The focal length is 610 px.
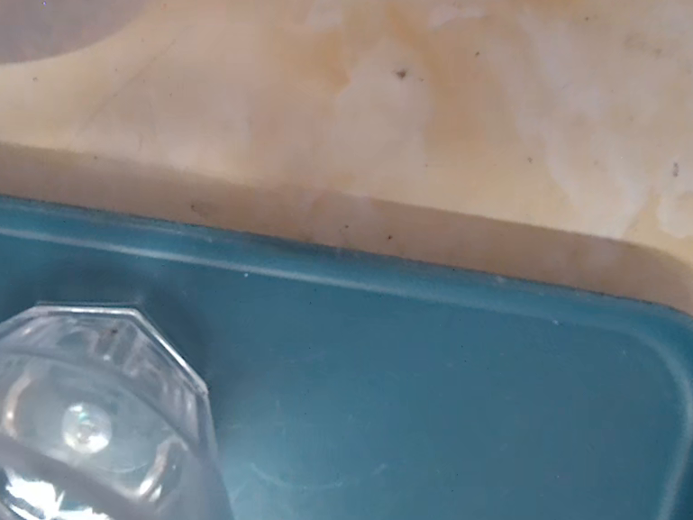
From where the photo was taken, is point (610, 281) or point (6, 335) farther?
point (610, 281)

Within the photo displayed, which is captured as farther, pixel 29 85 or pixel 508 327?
pixel 508 327

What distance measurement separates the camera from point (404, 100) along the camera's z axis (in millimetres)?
158

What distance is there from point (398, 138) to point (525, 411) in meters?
0.08

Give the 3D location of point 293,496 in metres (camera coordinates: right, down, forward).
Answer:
(-0.016, 0.061, 0.167)

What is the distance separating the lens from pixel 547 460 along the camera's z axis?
0.18 m

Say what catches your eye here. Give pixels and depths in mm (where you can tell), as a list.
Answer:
- tray (455, 438): 174 mm
- clear glass (81, 429)

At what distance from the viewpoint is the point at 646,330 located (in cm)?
17.7

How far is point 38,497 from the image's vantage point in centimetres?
14.7

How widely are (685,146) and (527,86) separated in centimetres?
4.3

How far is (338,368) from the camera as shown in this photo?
0.16m

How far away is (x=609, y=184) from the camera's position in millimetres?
174

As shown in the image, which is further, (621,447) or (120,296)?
(621,447)

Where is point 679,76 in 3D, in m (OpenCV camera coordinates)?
(0.077, -0.042, 0.173)

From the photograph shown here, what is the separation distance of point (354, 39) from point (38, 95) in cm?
7.9

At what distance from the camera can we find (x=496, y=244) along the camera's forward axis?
0.559 feet

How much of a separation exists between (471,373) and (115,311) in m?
0.09

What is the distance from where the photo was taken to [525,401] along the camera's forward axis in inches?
6.92
